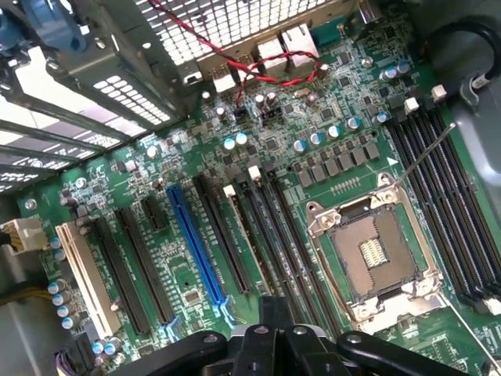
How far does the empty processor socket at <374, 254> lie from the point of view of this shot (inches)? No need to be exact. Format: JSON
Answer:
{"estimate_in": 9}
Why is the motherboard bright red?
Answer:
It isn't red; it's green.
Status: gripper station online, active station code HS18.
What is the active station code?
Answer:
HS18
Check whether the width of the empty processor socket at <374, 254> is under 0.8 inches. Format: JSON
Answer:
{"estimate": false}
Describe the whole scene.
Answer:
A green motherboard is mounted inside a metal computer case with perforated vents at the top. It has a processor socket, rows of mostly black slots, and many small components, and a red and black wire runs near the top. A black gripper reaches in from the bottom edge.
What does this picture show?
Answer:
It shows the inside of a computer case with a green motherboard, seen from above a black gripper.
